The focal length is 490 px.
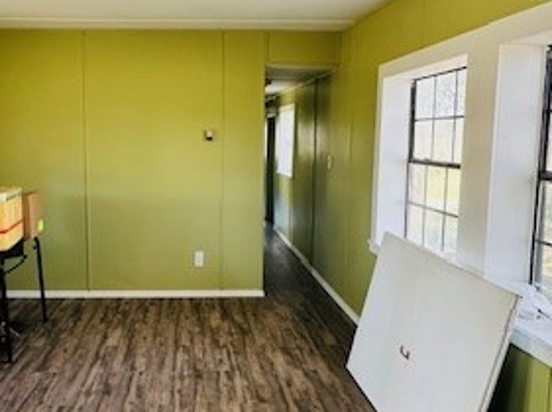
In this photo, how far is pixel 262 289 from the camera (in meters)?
4.71

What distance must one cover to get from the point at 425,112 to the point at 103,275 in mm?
3022

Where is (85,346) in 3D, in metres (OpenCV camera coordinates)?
(-1.41, 1.02, 3.38)

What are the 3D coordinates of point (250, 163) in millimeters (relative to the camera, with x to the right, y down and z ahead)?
(-284, -392, 4424)

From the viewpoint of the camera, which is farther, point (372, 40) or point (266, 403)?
point (372, 40)

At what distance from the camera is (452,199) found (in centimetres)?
300

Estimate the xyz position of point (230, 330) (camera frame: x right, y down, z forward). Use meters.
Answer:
(-0.40, 0.97, 3.83)

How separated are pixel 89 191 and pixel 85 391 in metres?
1.95

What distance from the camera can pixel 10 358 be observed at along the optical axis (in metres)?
3.05

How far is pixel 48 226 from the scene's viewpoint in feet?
13.7

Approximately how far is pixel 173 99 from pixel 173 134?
0.32m

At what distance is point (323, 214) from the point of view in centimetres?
508

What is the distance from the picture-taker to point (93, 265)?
4290 millimetres

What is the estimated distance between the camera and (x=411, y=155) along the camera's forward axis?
3556 mm

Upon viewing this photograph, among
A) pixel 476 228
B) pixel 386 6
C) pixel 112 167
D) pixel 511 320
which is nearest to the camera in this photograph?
pixel 511 320

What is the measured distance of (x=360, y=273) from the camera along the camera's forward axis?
3972mm

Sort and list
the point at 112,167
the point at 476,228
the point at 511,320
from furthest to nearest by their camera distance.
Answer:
the point at 112,167 → the point at 476,228 → the point at 511,320

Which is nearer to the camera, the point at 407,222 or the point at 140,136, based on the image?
the point at 407,222

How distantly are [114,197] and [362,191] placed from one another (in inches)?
84.4

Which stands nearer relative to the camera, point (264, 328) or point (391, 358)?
point (391, 358)

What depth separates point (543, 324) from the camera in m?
2.17

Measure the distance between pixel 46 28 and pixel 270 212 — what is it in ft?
16.5

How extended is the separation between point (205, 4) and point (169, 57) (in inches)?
36.3
